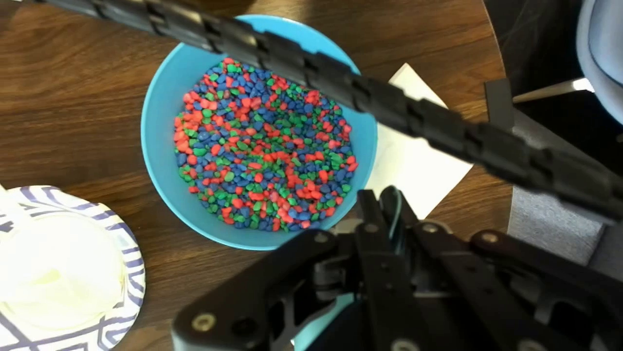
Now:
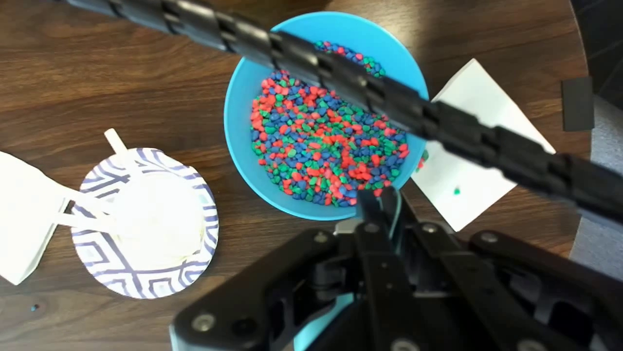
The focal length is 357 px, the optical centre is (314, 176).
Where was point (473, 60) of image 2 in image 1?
[406, 65]
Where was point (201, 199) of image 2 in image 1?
[119, 241]
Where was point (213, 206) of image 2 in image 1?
[135, 248]
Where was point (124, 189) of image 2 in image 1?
[6, 240]
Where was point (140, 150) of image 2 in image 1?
[26, 189]
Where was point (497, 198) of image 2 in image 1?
[440, 200]
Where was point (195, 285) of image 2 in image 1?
[122, 344]
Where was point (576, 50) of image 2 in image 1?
[494, 54]
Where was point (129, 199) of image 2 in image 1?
[14, 251]
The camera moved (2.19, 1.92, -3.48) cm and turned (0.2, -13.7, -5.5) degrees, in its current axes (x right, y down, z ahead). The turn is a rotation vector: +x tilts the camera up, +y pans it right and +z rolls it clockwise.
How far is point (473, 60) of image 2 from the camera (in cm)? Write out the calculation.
Match in image 1: (406, 65)
Lens distortion: small
Corrected for the turn = (406, 65) rotated by (-0.2, 13.7, 5.5) degrees = (517, 70)
Disparity in x = 517 − 473 = 44 px
Pixels from centre = 517 − 314 = 203 px
Depth = (focal length × move right − pixels from centre × move ahead) ÷ disparity = (357 × 2.19 − 203 × (-3.48)) ÷ 44 = (781.83 − (-706.44)) ÷ 44 = 1488.27 ÷ 44 = 33.8 cm
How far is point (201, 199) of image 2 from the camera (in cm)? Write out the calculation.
Match in image 1: (119, 241)
Lens distortion: small
Corrected for the turn = (119, 241) rotated by (-0.2, 13.7, 5.5) degrees = (214, 223)
Disparity in y = 223 − 199 = 24 px
Pixels from centre = 223 − 176 = 47 px
Depth = (focal length × move down − pixels from centre × move ahead) ÷ disparity = (357 × 1.92 − 47 × (-3.48)) ÷ 24 = (685.44 − (-163.56)) ÷ 24 = 849 ÷ 24 = 35.4 cm
